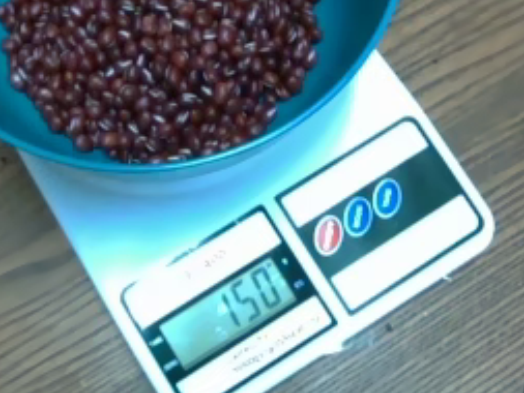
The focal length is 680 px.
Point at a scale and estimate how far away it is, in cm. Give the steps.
Pixel: (249, 259)
Opposite edges: (101, 299), (421, 112)
Size in pixels = sqrt((421 - 101)^2 + (299 - 112)^2) = 371 px
Physical size ≈ 15.2 cm
Distance from the camera = focal length * physical size / size in pixels = 680 * 15.2 / 371 = 27.9 cm
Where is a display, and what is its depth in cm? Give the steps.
Pixel: (237, 309)
Opposite edges: (172, 347), (285, 278)
Size in pixels = sqrt((285 - 172)^2 + (347 - 278)^2) = 132 px
Physical size ≈ 5.2 cm
Distance from the camera = focal length * physical size / size in pixels = 680 * 5.2 / 132 = 26.8 cm
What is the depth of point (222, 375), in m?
0.260
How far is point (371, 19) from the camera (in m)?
0.215
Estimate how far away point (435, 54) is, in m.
0.309
